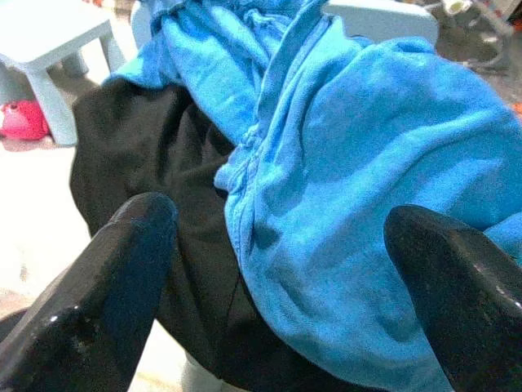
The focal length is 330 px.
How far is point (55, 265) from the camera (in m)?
0.777
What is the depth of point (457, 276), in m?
0.068
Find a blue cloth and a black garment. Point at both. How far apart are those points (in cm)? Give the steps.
Blue cloth: at (348, 130), depth ≈ 15.3 cm
Black garment: at (145, 140), depth ≈ 23.6 cm
Gap in the image plane ≈ 12.5 cm
Depth gap = 23.6 − 15.3 = 8.3 cm
Straight-line distance = √(gap in the image plane² + depth gap²) = √(12.5² + 8.3²) = 15.0 cm
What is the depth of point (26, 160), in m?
0.922
